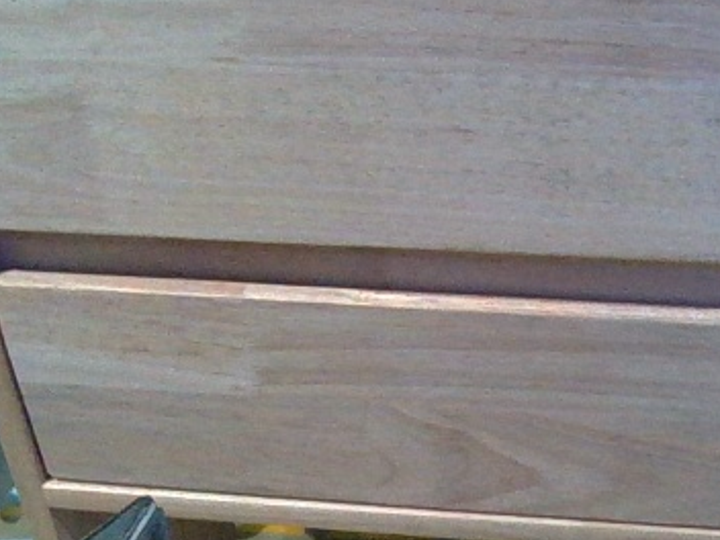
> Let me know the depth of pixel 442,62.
33.9 cm
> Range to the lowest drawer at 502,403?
40.7 cm
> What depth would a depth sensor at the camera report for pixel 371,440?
42.9 cm
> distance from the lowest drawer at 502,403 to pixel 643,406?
7.0 cm
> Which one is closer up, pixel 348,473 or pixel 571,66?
pixel 571,66
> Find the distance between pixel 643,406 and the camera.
39.5 cm
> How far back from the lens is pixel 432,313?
39.0 cm
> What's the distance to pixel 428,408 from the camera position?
41.4 cm
